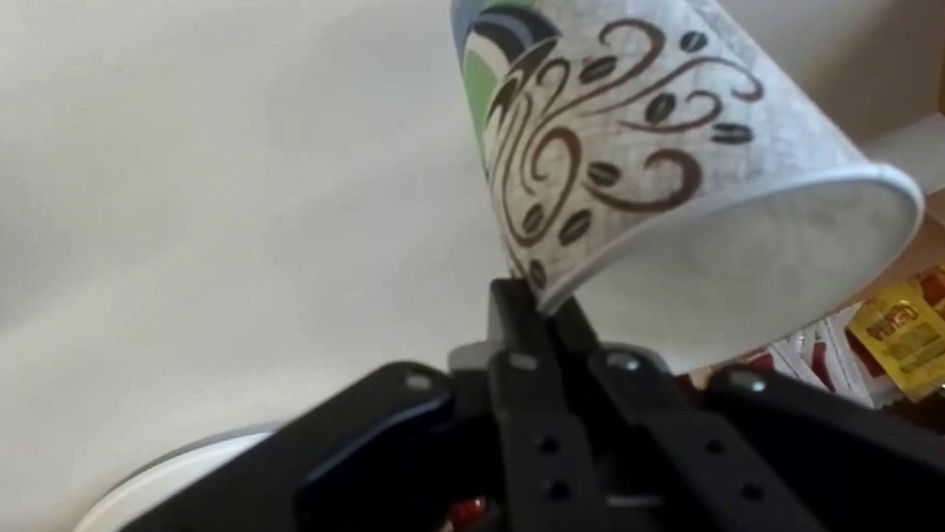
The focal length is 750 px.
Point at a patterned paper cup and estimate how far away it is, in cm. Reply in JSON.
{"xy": [715, 159], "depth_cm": 12.7}
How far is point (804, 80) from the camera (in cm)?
35.0
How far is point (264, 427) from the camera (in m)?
0.414
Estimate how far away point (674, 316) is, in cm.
18.1
